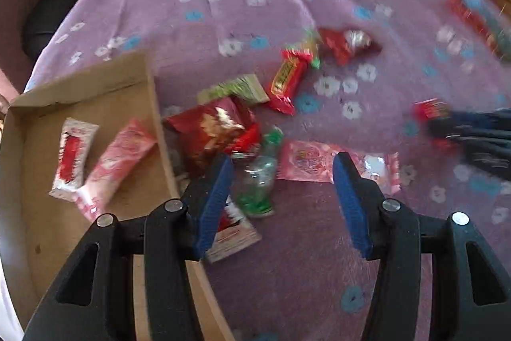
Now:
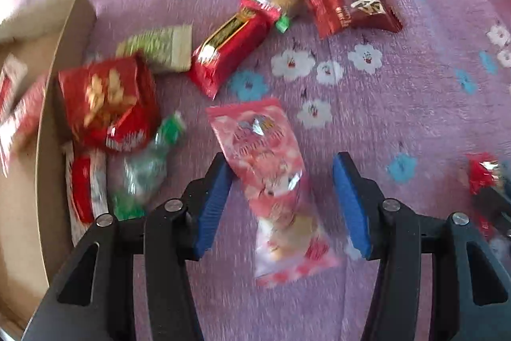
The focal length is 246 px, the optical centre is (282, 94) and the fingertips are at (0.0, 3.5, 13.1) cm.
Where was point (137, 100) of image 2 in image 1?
[242, 125]
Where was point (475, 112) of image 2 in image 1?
[442, 88]
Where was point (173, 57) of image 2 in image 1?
[254, 94]
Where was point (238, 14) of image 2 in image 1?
[287, 60]
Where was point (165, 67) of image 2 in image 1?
[253, 101]
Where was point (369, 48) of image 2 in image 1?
[367, 65]
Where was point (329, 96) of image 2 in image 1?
[355, 99]
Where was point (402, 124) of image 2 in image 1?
[402, 105]
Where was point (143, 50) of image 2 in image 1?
[233, 92]
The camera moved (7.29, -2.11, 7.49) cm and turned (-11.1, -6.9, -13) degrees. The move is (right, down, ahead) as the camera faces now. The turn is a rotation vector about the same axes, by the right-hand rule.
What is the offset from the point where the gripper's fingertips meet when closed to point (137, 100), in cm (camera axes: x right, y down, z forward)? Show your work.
Same point in image 1: (242, 125)
Lens distortion: too large to triangulate
Estimated depth ~ 11.4 cm
Right of the camera ~ -7.7 cm
Down from the camera ~ 0.3 cm
Offset = (right, down, depth) - fingertips = (-7.7, 0.3, 11.4) - (0.0, 3.5, 13.1) = (-7.7, -3.2, -1.7) cm
Is that point where the fingertips would close? no
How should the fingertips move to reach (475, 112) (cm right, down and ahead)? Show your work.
Same point in image 1: (442, 88)
Lens distortion: too large to triangulate
Estimated depth ~ 14.5 cm
Right of the camera ~ 14.8 cm
Down from the camera ~ 1.4 cm
Offset = (right, down, depth) - fingertips = (14.8, 1.4, 14.5) - (0.0, 3.5, 13.1) = (14.8, -2.1, 1.4) cm
Is that point where the fingertips would close? no
